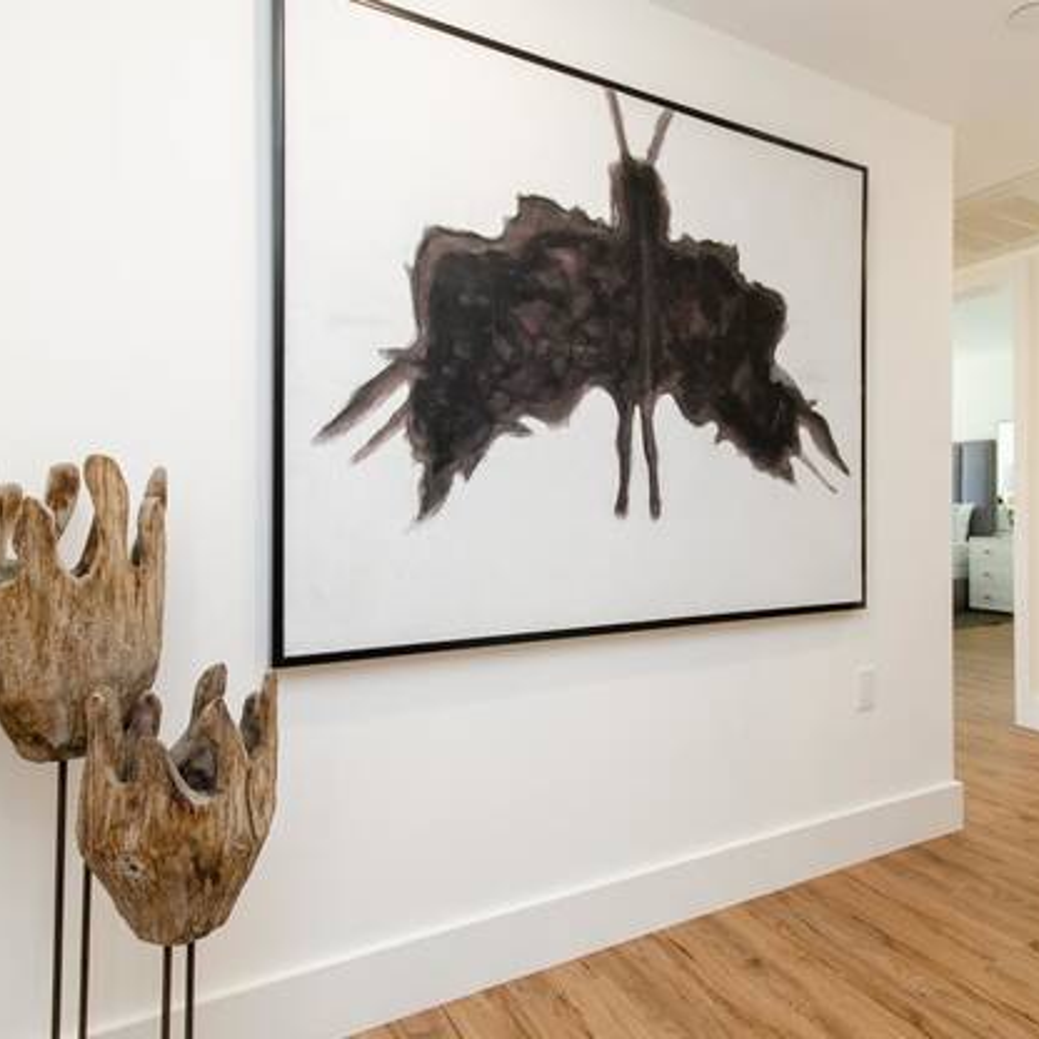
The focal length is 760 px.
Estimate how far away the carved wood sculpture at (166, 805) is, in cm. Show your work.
Edge pixels: (210, 667), (208, 937)
Real span ≈ 34.4 cm
Span in pixels = √((210 − 208)² + (937 − 667)²) = 270 px
Distance from the camera = focal length × real span / span in pixels = 760 × 34.4 / 270 = 96.8 cm
